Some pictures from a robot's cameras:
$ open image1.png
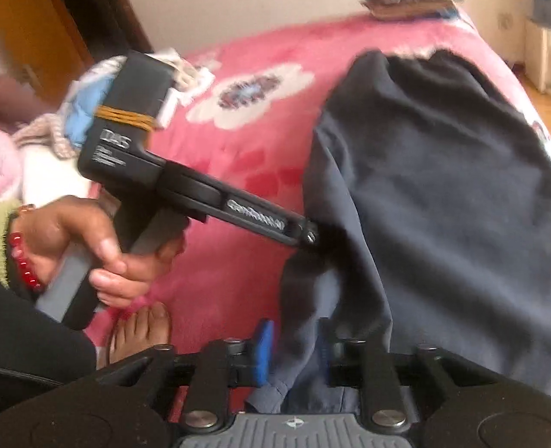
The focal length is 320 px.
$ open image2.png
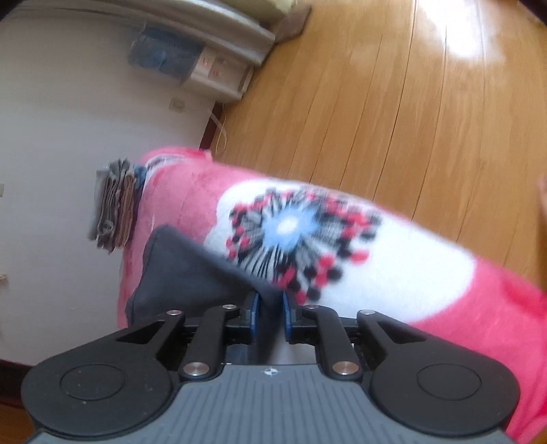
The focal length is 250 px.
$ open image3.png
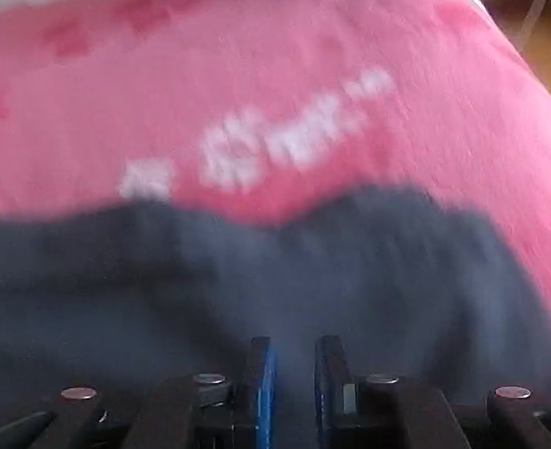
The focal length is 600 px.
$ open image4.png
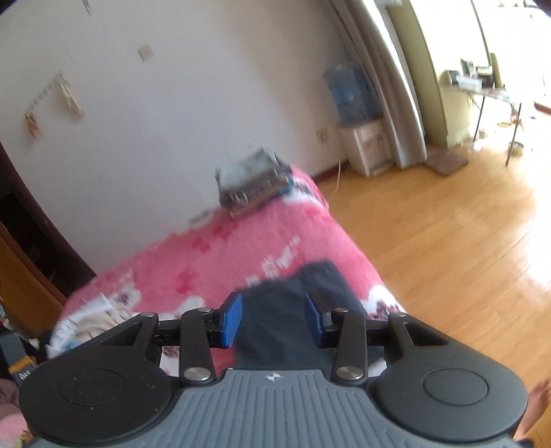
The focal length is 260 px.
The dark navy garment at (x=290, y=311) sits 47.1 cm from the camera.
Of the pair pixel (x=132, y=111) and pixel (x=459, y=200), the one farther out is pixel (x=132, y=111).
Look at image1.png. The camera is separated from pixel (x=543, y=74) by 102.6 cm.
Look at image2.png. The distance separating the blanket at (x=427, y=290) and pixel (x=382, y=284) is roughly 2.5 cm.
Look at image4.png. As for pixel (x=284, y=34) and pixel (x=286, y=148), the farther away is pixel (x=286, y=148).
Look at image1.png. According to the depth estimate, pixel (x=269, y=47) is 79.1 cm from the camera.
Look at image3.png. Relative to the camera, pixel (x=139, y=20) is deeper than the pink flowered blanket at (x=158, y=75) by 11.6 cm.
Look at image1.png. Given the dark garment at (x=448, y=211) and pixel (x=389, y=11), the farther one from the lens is pixel (x=389, y=11).
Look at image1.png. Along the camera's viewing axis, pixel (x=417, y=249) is 21.3 cm out.
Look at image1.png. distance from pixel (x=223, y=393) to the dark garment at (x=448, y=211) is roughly 22.7 cm
